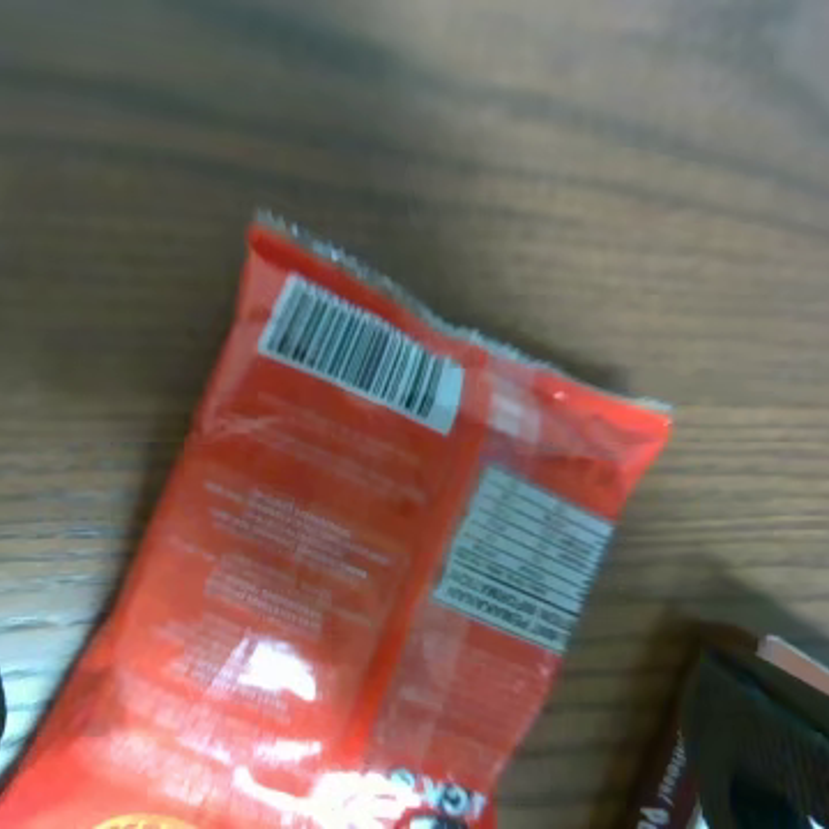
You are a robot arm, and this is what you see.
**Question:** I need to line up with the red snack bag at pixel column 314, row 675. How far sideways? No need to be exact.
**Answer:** left 4 millimeters

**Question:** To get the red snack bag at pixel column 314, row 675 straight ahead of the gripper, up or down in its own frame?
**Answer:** down

